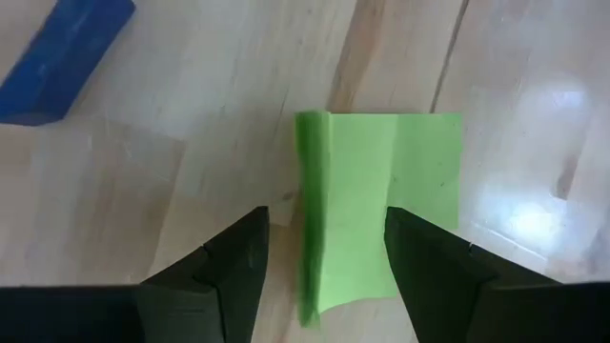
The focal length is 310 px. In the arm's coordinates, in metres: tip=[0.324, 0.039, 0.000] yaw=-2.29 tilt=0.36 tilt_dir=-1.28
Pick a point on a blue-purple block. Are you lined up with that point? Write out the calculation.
Blue-purple block: pixel (45, 80)
Where the gripper would land: (329, 218)
Offset right in the picture ≈ -0.084 m
Offset up in the picture ≈ 0.043 m
Picture right, in the arm's axes = (cos(yaw), sin(yaw)) = (cos(-2.29), sin(-2.29)) = (-0.659, -0.752)
Picture up, in the arm's axes = (-sin(yaw), cos(yaw)) = (0.752, -0.659)
Move = offset right × picture right + offset up × picture up = -0.084 × (-0.659, -0.752) + 0.043 × (0.752, -0.659) = (0.088, 0.035) m
New position = tip + move = (0.324, 0.039) + (0.088, 0.035) = (0.412, 0.074) m
Length of the move = √(0.088² + 0.035²) = 0.095 m
Lined up (within 0.02 m)? 0.095 ≥ 0.02, so no
